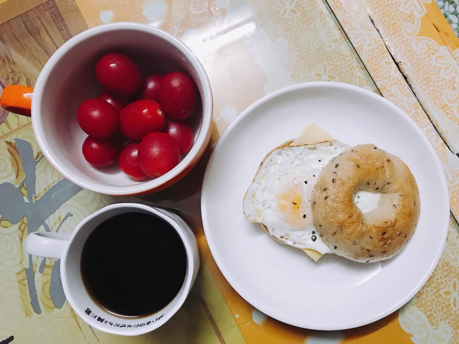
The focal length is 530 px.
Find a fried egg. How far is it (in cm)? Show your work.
Pixel: (290, 193)
Edges: (277, 240), (302, 145)
Span in the image = √((302 − 277)² + (240 − 145)²) = 98 px
Actual span ≈ 8.3 cm
Depth = focal length × actual span / span in the image = 530 × 8.3 / 98 = 44.9 cm
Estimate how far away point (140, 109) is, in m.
0.394
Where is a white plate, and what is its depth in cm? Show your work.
Pixel: (291, 267)
Edges: (300, 85), (337, 329)
Span in the image = √((337 − 300)² + (329 − 85)²) = 247 px
Actual span ≈ 21.1 cm
Depth = focal length × actual span / span in the image = 530 × 21.1 / 247 = 45.3 cm
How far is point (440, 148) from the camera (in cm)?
46.3
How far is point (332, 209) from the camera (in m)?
0.419
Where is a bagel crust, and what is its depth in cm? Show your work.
Pixel: (371, 224)
Edges: (364, 145), (368, 261)
Span in the image = √((368 − 364)² + (261 − 145)²) = 116 px
Actual span ≈ 9.3 cm
Depth = focal length × actual span / span in the image = 530 × 9.3 / 116 = 42.5 cm
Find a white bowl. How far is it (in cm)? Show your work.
Pixel: (84, 86)
Edges: (42, 152), (185, 46)
Span in the image = √((185 − 42)² + (152 − 46)²) = 178 px
Actual span ≈ 12.8 cm
Depth = focal length × actual span / span in the image = 530 × 12.8 / 178 = 38.1 cm
